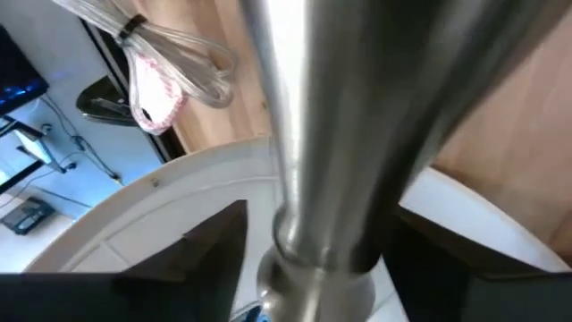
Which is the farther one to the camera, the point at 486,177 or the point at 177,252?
the point at 486,177

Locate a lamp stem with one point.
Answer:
(308, 134)

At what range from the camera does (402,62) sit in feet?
0.14

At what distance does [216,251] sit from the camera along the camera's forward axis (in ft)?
0.23

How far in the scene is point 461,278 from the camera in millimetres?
61

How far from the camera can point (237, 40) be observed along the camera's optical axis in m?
0.20

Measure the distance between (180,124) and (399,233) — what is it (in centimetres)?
24.9

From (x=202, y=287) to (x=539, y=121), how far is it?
0.612 feet

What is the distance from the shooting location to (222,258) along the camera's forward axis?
7.3cm

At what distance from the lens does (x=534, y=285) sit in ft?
0.15

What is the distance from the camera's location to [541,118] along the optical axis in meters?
0.15

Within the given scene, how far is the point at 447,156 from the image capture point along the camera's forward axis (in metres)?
0.19

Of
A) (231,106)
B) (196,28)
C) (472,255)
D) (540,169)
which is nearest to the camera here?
(472,255)

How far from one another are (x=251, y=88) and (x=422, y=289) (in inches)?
7.10

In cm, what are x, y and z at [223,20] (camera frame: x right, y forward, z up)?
(-4.3, 19.2, 9.6)

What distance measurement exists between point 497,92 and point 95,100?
324 millimetres

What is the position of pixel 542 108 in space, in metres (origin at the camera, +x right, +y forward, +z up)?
(0.134, 0.150, 0.029)

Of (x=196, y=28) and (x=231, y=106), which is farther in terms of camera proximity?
(x=231, y=106)
